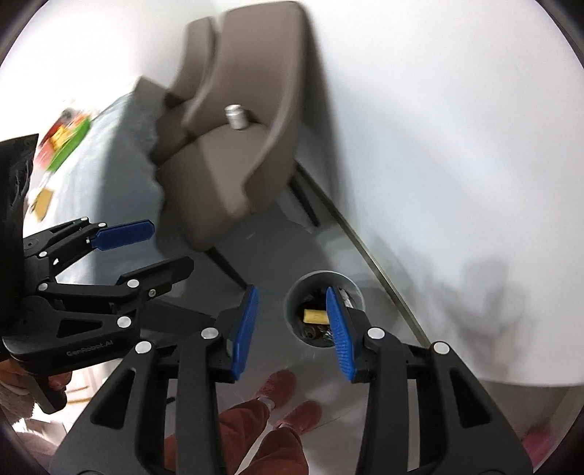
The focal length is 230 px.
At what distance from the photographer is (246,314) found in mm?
93

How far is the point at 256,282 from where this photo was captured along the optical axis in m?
0.96

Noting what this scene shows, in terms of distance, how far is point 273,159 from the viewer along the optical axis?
1.685 feet

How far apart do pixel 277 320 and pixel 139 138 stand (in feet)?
2.73

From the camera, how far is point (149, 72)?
2.550 feet

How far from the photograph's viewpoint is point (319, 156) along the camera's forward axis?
816 mm

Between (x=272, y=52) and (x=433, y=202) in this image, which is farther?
(x=272, y=52)

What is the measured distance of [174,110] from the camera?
3.151ft

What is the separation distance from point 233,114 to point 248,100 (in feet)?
0.24

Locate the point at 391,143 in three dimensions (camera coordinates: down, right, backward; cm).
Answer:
(-18.2, 19.7, -38.6)

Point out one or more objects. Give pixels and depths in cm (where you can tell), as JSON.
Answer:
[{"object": "brown armchair", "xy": [226, 156], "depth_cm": 67.4}, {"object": "grey bed", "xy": [102, 164]}]

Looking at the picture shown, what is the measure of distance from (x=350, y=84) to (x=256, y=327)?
888 millimetres

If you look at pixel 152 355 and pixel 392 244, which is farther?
pixel 392 244

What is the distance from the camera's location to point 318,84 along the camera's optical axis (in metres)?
0.49

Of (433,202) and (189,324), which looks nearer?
(433,202)

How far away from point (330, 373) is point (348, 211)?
24.81 inches

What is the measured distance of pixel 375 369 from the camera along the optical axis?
63 millimetres

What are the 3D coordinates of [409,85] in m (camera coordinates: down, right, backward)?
(-0.228, 0.179, -0.252)
